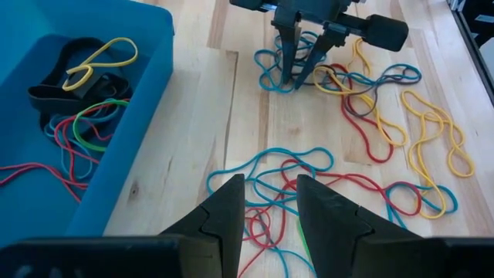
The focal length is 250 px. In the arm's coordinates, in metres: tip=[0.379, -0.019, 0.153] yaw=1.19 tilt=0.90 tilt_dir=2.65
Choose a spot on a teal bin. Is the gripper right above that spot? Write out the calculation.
Teal bin: pixel (42, 212)
Where the gripper would land: (240, 241)
Offset right in the image ≈ -0.178 m
Offset up in the image ≈ 0.020 m
Image right, in the arm's axes = (cos(yaw), sin(yaw)) = (cos(1.19), sin(1.19)) = (0.372, 0.928)
Image up, in the arm's axes = (-sin(yaw), cos(yaw)) = (-0.928, 0.372)
Move = offset right × image right + offset up × image up = -0.178 × (0.372, 0.928) + 0.020 × (-0.928, 0.372) = (-0.085, -0.158) m
New position = tip + move = (0.379, -0.019) + (-0.085, -0.158) = (0.294, -0.177) m
Distance to move = √((-0.085)² + (-0.158)²) = 0.179 m
Lined up (within 0.02 m)? 0.179 ≥ 0.02, so no
